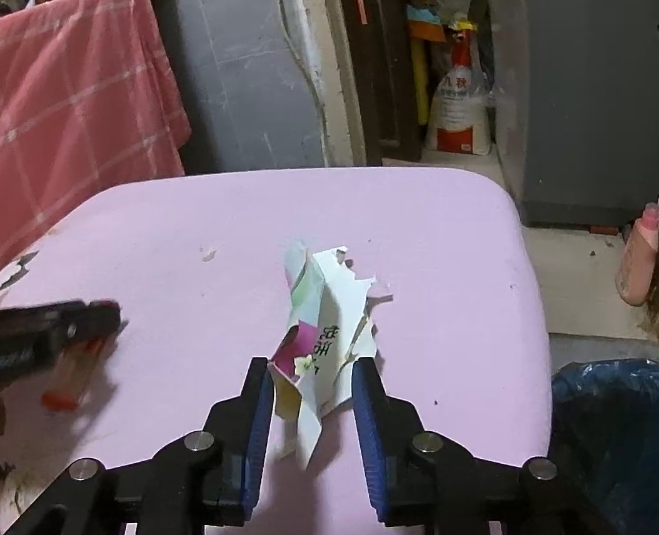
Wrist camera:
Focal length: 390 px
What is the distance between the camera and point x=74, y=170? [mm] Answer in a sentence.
Along the camera's viewing axis, point x=74, y=170 is 382 mm out.
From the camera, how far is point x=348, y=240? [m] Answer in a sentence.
From the lens, point x=348, y=240 is about 0.230 m away.
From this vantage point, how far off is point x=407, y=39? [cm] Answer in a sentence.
Point x=407, y=39 has a depth from the camera of 113.4 cm.
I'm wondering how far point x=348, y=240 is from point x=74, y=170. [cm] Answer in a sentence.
A string stretched from point x=74, y=170 to point x=348, y=240 would measure 36.9 cm.
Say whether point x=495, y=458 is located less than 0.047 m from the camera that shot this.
no
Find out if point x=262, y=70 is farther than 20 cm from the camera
yes
